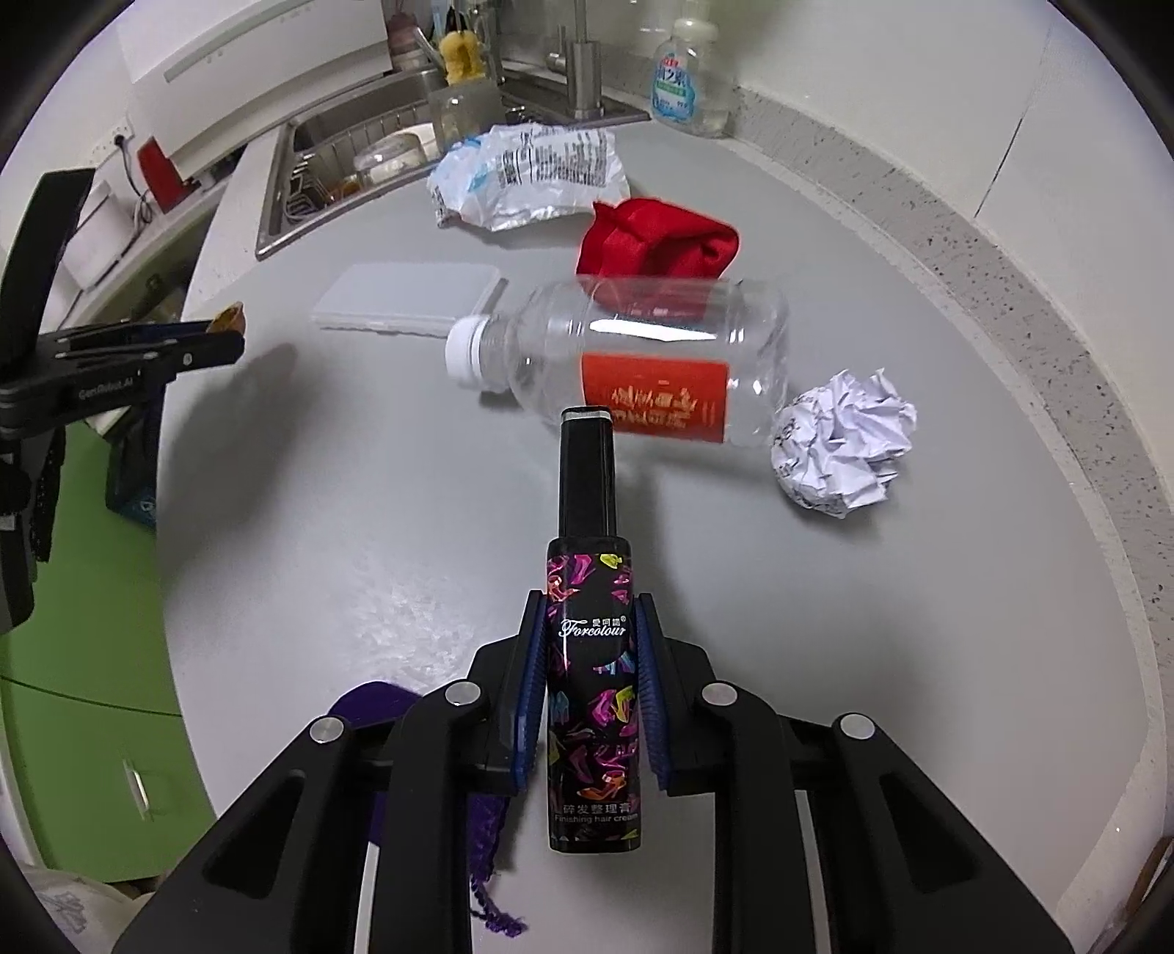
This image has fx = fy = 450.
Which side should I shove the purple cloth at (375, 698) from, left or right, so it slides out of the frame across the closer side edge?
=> Right
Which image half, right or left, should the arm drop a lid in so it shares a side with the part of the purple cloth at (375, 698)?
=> Left
